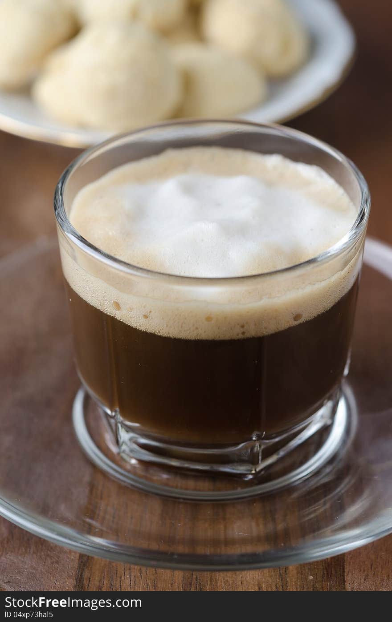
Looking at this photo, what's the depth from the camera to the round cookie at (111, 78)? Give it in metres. 0.406 metres
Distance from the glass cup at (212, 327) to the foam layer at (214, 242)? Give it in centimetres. 2.2 centimetres
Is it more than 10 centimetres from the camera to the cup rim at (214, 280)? Yep
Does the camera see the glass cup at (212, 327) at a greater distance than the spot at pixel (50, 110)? Nope
